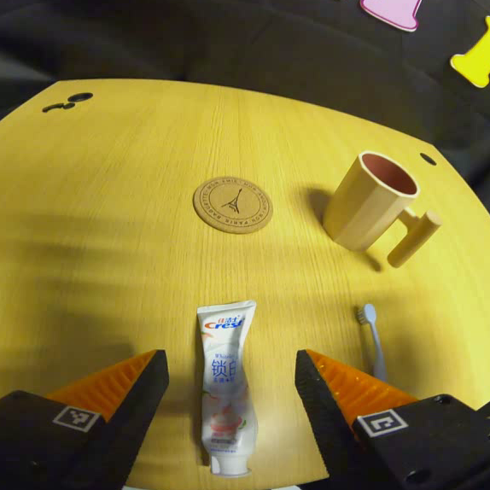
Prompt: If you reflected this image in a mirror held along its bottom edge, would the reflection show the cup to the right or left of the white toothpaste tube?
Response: Right.

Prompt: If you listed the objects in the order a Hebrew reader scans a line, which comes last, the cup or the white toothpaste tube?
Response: The white toothpaste tube.

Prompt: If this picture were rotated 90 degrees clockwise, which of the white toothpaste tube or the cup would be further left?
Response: The white toothpaste tube.

